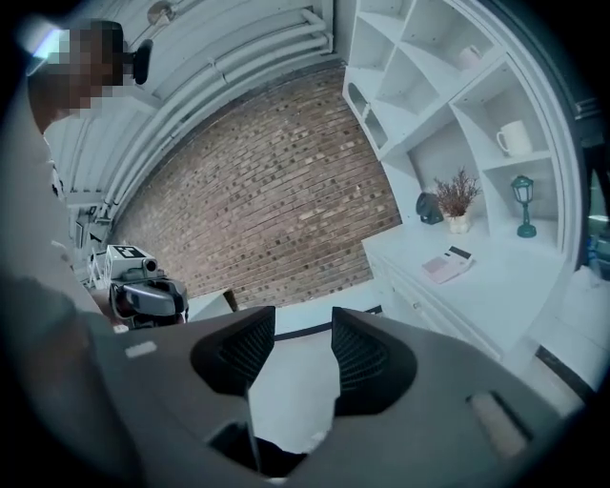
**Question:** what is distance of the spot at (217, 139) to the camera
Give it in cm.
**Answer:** Approximately 113.4 cm.

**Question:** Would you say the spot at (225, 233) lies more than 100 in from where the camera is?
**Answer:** No.

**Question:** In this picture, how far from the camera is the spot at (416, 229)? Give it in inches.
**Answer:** Around 30.3 in.

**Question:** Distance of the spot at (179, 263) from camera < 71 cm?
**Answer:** No.

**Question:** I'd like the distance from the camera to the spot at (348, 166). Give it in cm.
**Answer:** Maybe 107.7 cm.

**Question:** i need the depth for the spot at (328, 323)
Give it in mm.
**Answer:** The camera is 1280 mm from the spot at (328, 323).

